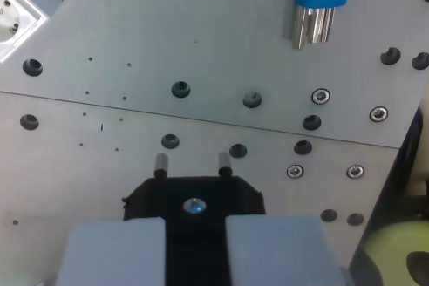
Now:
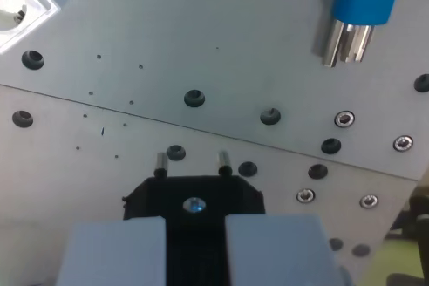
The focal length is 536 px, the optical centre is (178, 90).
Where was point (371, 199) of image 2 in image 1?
[357, 169]
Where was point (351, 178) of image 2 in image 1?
[335, 151]
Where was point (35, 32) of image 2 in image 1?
[30, 41]
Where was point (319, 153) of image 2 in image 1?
[302, 130]
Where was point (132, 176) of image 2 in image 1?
[133, 166]
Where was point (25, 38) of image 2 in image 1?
[22, 47]
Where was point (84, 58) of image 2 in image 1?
[77, 62]
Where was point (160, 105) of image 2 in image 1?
[150, 98]
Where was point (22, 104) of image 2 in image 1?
[27, 108]
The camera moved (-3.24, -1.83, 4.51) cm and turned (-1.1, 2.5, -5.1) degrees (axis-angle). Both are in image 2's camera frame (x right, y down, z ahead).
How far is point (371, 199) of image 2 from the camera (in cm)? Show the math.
Match in image 1: (357, 169)
Lens distortion: small
Corrected for the turn = (357, 169) rotated by (1.1, -2.5, 5.1) degrees = (324, 172)
Parallax in x = 324 − 371 = -47 px
Pixels from centre = 324 − 178 = 146 px
Depth = (focal length × move right − pixels from centre × move ahead) ÷ parallax = (536 × (-3.24) − 146 × 4.51) ÷ (-47) = (-1736.64 − 658.46) ÷ (-47) = -2395.1 ÷ (-47) = 51.0 cm
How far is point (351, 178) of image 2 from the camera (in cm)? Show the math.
Match in image 1: (335, 151)
Lens distortion: small
Corrected for the turn = (335, 151) rotated by (1.1, -2.5, 5.1) degrees = (304, 152)
Parallax in x = 304 − 351 = -47 px
Pixels from centre = 304 − 178 = 126 px
Depth = (focal length × move right − pixels from centre × move ahead) ÷ parallax = (536 × (-3.24) − 126 × 4.51) ÷ (-47) = (-1736.64 − 568.26) ÷ (-47) = -2304.9 ÷ (-47) = 49.0 cm
